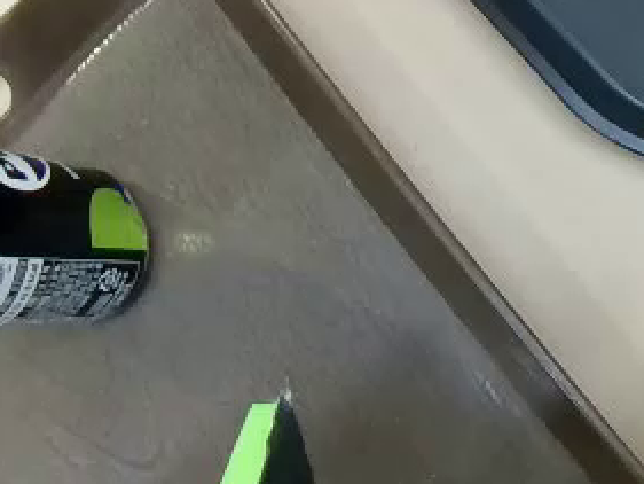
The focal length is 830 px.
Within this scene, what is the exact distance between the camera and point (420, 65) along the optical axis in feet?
0.82

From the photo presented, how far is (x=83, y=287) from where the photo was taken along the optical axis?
0.25 m

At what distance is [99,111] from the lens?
290mm

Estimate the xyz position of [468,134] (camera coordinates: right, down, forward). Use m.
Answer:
(0.044, -0.032, 0.246)

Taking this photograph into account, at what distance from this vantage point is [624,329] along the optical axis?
0.752ft

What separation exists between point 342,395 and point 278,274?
0.04 metres

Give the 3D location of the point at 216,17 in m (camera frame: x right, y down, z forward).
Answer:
(-0.037, -0.075, 0.275)

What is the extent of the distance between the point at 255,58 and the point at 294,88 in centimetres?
1.8

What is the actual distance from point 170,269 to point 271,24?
0.09 meters

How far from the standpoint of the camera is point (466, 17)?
0.25 m

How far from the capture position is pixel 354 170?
0.841ft

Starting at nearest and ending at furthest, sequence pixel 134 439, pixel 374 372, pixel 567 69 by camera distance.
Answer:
pixel 567 69
pixel 374 372
pixel 134 439

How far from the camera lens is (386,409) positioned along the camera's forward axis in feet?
0.83

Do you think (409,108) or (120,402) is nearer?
(409,108)

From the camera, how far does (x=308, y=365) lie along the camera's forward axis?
26.0 centimetres

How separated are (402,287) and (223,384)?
0.07 m

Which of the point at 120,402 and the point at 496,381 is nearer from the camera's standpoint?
the point at 496,381
